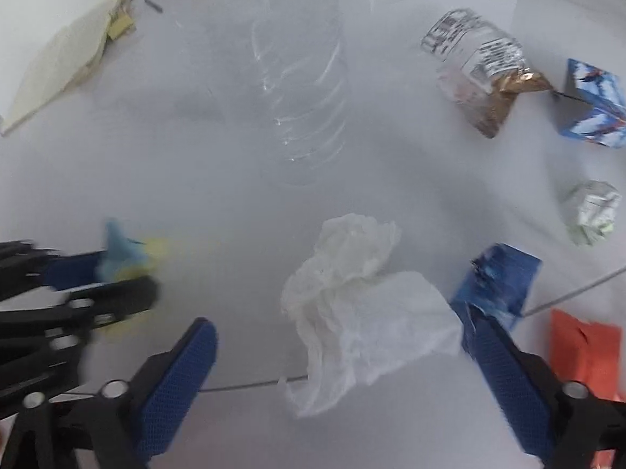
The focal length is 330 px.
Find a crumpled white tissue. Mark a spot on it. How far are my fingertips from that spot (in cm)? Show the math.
Where the fingertips would meet: pixel (347, 321), depth ≈ 12.9 cm
Crumpled white tissue: pixel (366, 312), depth ≈ 13.8 cm
Forward = object depth − fingertip depth = 13.8 − 12.9 = 0.9 cm
Right of the fingertips ≈ 0.8 cm
Down from the fingertips ≈ -0.1 cm
Distance = √(forward² + right² + down²) = √(0.9² + 0.8² + (-0.1)²) = 1.2 cm
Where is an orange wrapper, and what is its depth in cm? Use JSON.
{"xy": [582, 349], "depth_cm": 12.0}
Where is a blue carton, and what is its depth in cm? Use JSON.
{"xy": [598, 104], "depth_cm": 15.4}
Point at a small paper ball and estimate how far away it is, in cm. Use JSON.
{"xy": [591, 210], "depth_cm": 14.9}
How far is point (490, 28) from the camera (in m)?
0.184
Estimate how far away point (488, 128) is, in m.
0.185
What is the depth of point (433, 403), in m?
0.141
